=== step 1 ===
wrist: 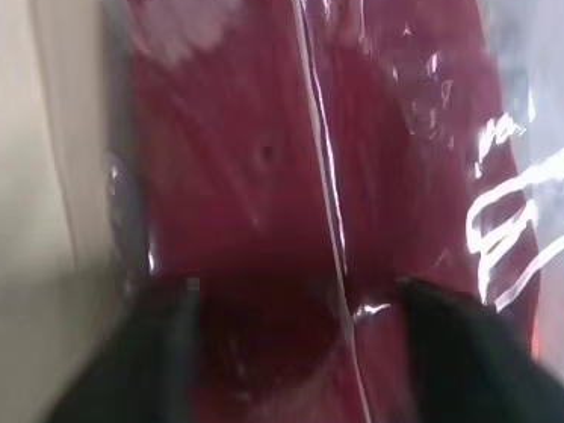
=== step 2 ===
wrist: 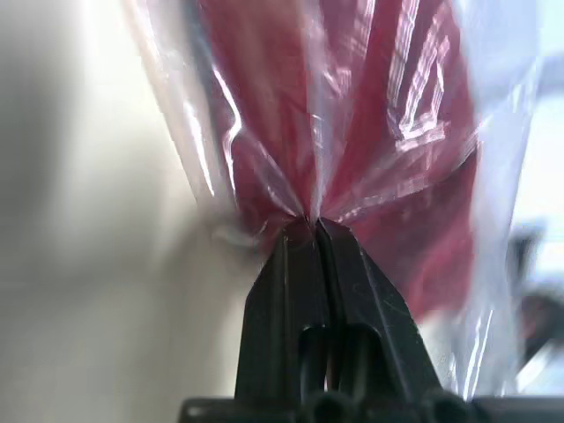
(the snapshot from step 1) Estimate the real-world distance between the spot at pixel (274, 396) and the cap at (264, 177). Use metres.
0.039
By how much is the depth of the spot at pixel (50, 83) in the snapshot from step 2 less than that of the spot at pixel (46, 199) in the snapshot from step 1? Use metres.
0.024
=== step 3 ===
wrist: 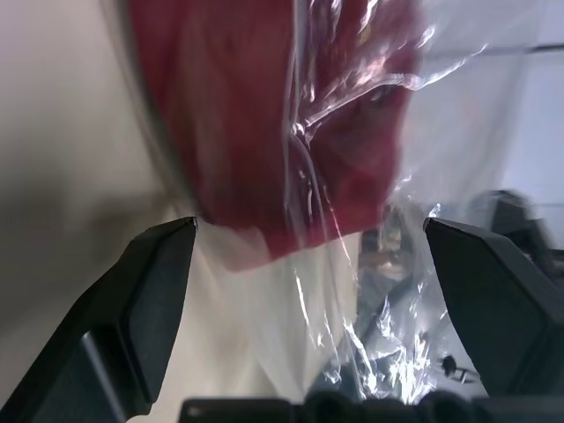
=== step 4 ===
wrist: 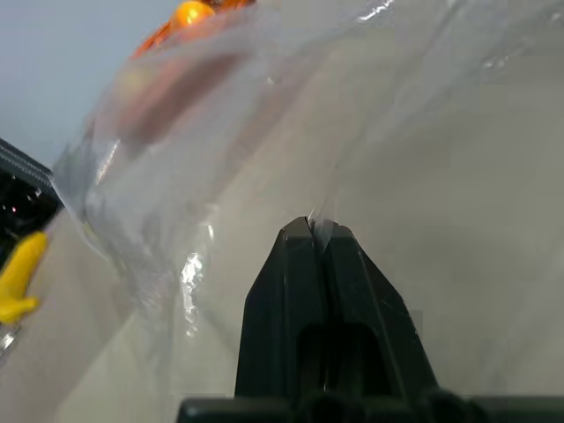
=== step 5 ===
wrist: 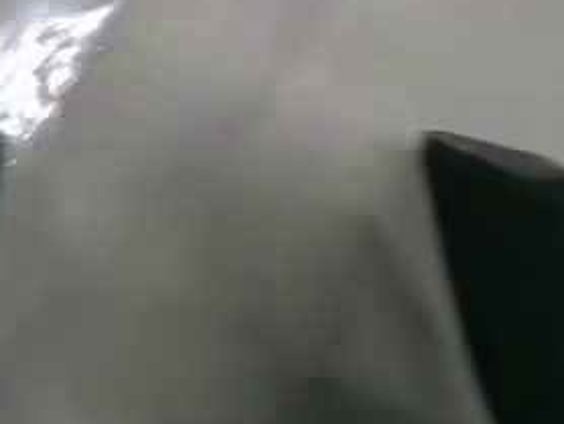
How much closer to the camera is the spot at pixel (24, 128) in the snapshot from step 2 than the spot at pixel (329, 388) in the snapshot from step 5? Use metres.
0.023
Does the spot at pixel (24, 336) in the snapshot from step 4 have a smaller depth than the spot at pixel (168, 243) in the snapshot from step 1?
No
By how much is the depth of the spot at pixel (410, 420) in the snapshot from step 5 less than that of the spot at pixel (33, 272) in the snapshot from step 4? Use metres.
0.344
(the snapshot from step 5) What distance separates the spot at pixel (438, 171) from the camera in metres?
0.101
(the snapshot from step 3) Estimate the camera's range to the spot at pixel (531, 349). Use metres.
0.066
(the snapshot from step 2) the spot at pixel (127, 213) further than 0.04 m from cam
Yes
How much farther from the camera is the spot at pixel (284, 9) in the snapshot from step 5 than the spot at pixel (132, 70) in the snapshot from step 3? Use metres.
0.029
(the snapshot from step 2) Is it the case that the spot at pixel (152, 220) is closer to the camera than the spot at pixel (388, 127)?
Yes
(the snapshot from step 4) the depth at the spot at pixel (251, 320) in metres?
0.064
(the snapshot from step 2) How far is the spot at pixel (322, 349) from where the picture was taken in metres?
0.064
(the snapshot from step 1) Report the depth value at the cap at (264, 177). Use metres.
0.104
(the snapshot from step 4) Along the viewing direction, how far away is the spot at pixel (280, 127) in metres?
0.256
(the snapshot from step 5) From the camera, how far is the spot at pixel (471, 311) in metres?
0.093
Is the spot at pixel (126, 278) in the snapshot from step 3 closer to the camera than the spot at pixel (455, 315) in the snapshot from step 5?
Yes
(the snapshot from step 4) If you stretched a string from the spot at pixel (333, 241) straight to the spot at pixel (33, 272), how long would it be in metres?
0.492
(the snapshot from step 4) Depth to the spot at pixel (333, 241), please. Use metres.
0.076
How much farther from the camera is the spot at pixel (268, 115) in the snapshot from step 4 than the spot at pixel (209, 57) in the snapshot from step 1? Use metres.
0.170
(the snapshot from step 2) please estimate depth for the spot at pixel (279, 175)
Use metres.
0.097
